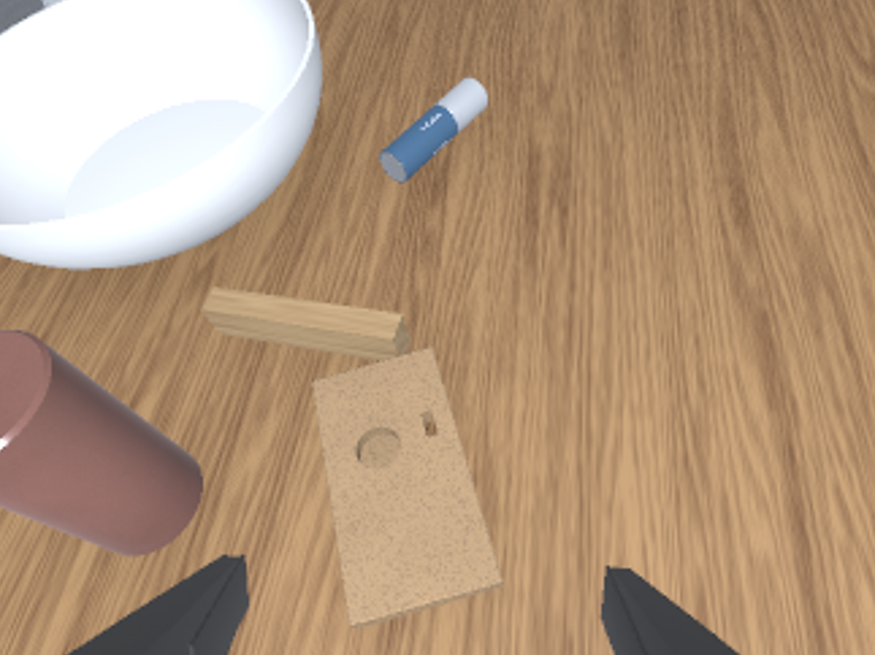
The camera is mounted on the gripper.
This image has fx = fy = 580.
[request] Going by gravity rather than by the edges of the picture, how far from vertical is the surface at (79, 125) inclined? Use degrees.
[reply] 49 degrees
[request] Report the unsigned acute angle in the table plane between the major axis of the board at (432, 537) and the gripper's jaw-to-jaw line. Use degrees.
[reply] 74 degrees
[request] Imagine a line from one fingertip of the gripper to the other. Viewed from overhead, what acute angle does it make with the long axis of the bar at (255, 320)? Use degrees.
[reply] 14 degrees
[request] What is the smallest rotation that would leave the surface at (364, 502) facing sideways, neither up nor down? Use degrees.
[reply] 90 degrees
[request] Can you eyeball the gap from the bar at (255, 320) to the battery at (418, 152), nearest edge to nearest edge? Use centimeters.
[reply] 9 cm
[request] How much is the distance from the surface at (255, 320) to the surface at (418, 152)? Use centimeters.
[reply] 12 cm
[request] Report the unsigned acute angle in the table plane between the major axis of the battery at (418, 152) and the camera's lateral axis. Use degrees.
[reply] 50 degrees
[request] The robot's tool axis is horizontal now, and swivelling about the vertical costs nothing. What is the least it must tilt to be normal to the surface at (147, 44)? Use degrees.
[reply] 32 degrees
